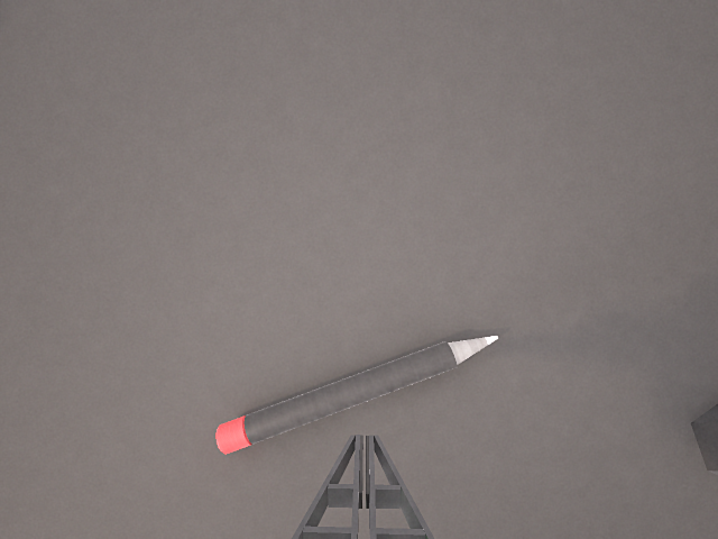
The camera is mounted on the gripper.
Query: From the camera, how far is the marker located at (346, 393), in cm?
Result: That's 17.2 cm.
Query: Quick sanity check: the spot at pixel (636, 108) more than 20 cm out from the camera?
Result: Yes.
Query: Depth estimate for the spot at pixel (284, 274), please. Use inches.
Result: Somewhere near 8.6 in.
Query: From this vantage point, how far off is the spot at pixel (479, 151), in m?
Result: It's about 0.242 m away.
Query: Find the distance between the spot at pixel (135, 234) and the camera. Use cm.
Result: The spot at pixel (135, 234) sits about 24.5 cm away.
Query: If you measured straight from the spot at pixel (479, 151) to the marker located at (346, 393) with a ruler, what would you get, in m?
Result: The distance is about 0.178 m.
